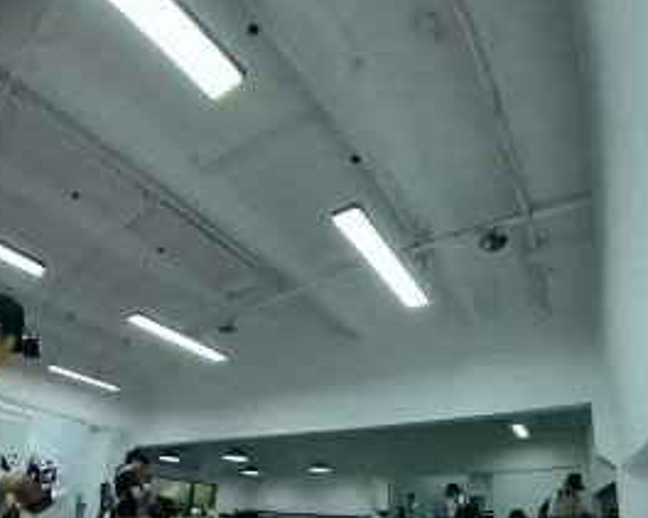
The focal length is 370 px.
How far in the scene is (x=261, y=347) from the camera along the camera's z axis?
5.609 m

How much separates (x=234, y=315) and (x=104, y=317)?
292.9cm

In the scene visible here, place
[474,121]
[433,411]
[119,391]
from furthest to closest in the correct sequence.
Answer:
1. [119,391]
2. [433,411]
3. [474,121]

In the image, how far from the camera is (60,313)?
5.376 metres

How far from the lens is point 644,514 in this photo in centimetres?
177.1

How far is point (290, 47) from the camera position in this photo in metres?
1.917

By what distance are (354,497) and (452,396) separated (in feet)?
7.790

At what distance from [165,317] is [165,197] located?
264.9 cm

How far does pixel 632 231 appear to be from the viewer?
136.6cm

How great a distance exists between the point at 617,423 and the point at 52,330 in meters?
7.893

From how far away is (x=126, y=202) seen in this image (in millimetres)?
3416

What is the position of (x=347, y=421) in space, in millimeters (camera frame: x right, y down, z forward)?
(237, 1873, 4054)

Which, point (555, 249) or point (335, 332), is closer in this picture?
point (555, 249)

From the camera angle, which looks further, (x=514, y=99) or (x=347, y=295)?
(x=347, y=295)

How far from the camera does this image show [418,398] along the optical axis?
368.7 cm

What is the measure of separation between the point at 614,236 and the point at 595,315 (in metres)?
1.623

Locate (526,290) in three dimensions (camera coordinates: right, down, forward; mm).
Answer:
(1941, 225, 3289)

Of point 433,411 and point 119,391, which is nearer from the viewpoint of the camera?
point 433,411

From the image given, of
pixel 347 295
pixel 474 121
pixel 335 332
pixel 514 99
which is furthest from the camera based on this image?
pixel 335 332

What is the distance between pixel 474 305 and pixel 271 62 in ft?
8.982

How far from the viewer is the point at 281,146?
2.662 metres

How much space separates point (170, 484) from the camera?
504.8 cm

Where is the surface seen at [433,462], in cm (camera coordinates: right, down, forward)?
(153.2, 287.3, 458.2)
